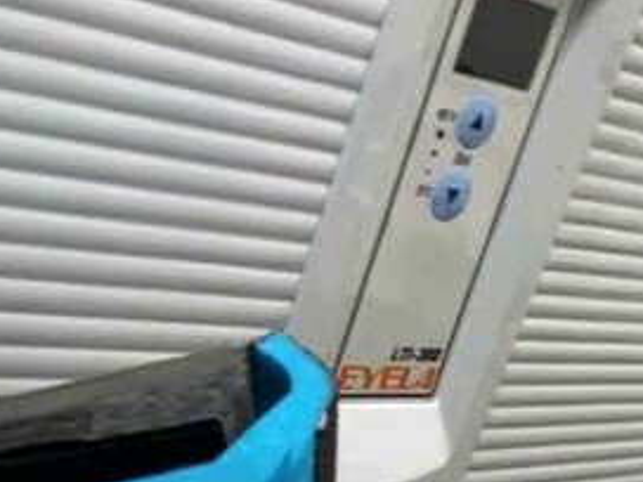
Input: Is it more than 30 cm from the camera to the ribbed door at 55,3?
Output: no
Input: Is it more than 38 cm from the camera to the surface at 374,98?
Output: no
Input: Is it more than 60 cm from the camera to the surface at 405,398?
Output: no
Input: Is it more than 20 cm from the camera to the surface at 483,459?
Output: yes
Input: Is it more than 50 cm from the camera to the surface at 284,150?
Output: no
